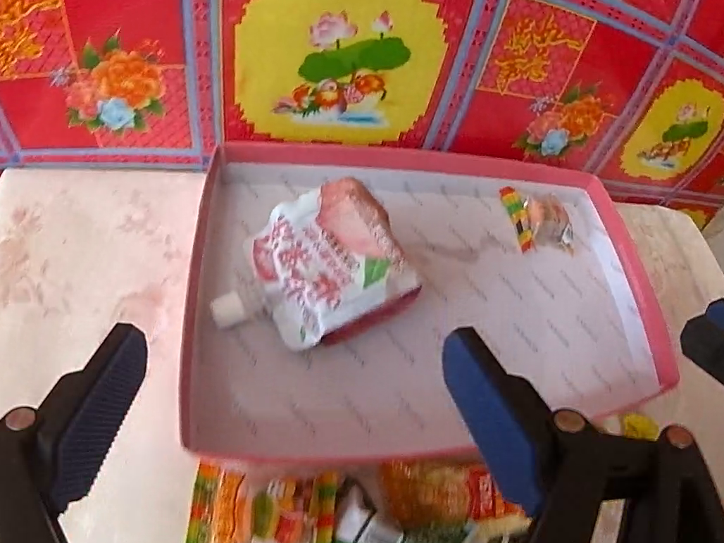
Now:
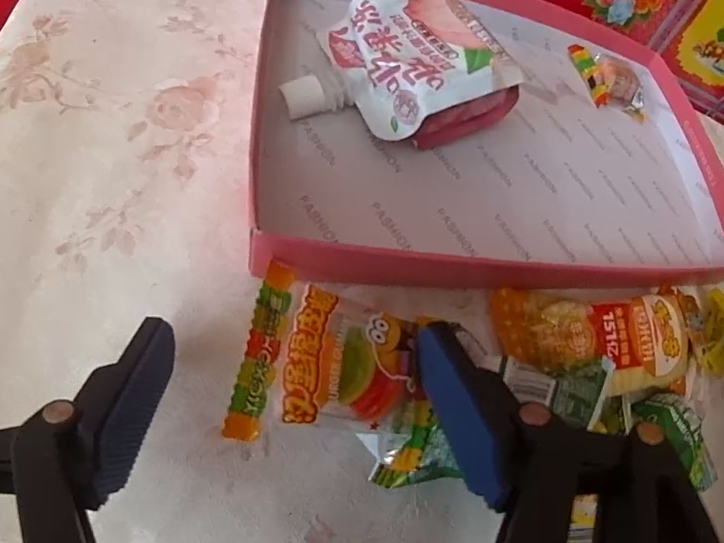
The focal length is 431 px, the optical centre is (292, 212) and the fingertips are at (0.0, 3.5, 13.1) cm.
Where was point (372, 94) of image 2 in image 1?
[285, 306]
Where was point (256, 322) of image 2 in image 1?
[196, 499]
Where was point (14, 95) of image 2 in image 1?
[5, 293]
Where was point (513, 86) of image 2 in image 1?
[410, 287]
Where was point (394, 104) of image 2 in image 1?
[302, 316]
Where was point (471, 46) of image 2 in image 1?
[372, 254]
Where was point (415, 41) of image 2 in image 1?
[323, 254]
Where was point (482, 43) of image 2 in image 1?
[382, 251]
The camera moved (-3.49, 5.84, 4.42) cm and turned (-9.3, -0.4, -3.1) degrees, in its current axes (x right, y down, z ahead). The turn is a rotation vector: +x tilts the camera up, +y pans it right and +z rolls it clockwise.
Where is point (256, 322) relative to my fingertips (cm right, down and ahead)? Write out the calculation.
Match in image 1: (196, 499)
Lens distortion: too large to triangulate
Depth: about 11.7 cm
Right of the camera = (x - centre x) * depth / focal length = (256 - 292) * 11.7 / 431 = -1.0 cm
Down from the camera = (y - centre y) * depth / focal length = (322 - 212) * 11.7 / 431 = 3.0 cm
Offset = (right, down, depth) - fingertips = (-1.0, 3.0, 11.7) - (0.0, 3.5, 13.1) = (-1.0, -0.5, -1.4) cm
If I closed now, would that point be between the fingertips? yes
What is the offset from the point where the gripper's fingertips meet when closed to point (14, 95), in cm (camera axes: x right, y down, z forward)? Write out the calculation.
Match in image 1: (5, 293)
Lens distortion: too large to triangulate
Depth: about 16.6 cm
Right of the camera: about -13.0 cm
Down from the camera: about -5.5 cm
Offset = (right, down, depth) - fingertips = (-13.0, -5.5, 16.6) - (0.0, 3.5, 13.1) = (-13.0, -9.0, 3.5) cm
If I closed now, would that point be between the fingertips? no
